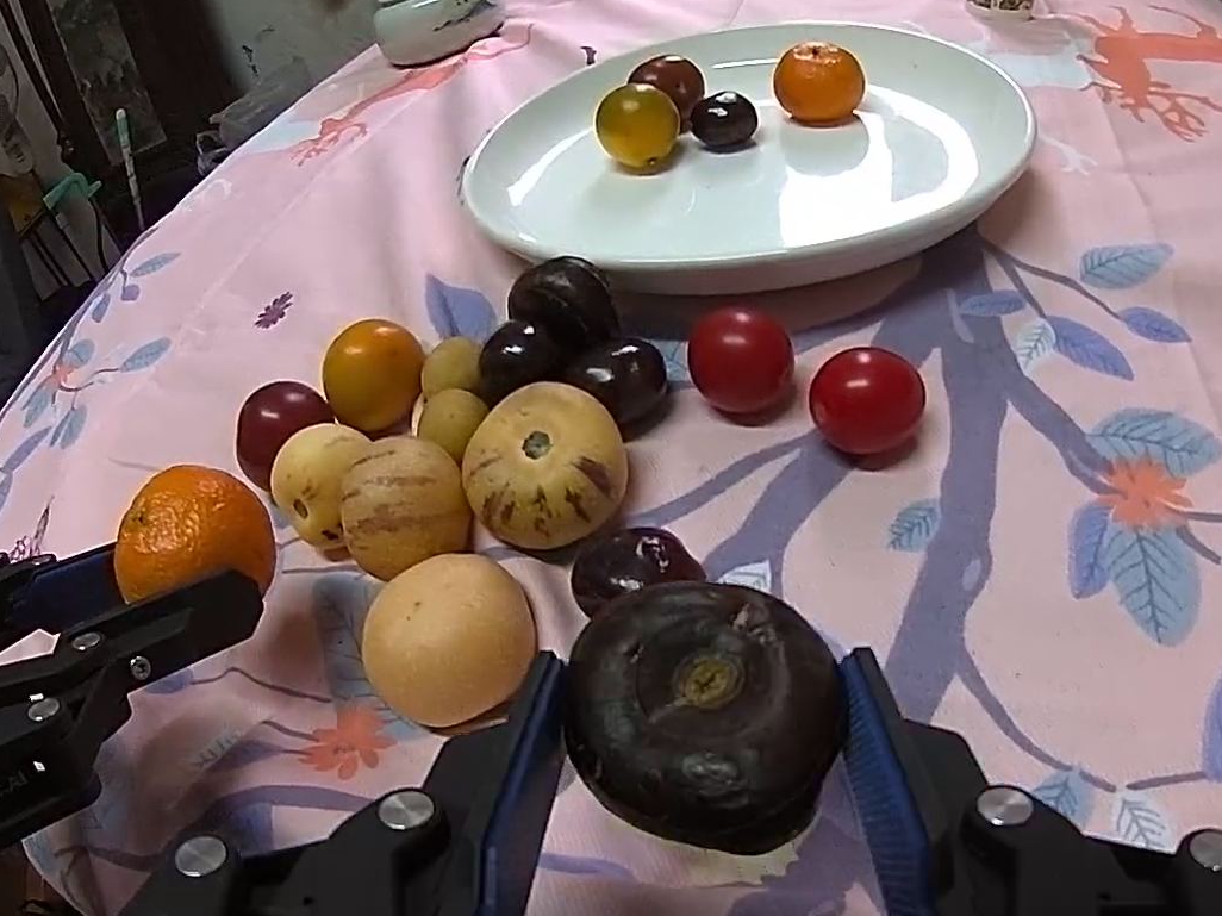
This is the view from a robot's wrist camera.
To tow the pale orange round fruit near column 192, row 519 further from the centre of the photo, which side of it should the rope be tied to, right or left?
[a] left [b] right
a
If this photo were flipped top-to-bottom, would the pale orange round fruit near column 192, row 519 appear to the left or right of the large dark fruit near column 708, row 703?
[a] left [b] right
a
